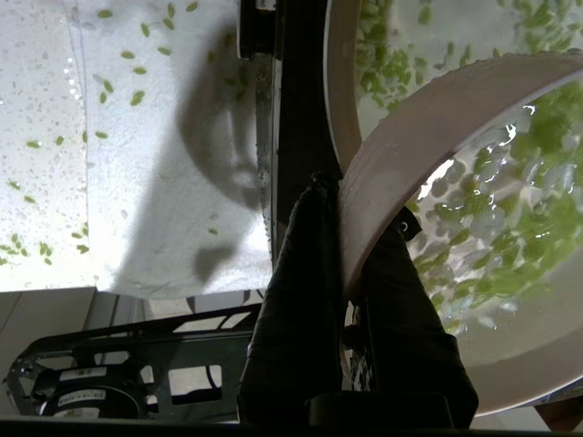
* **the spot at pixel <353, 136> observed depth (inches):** 6
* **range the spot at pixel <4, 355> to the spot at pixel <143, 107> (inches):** 32
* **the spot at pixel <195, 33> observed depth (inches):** 11
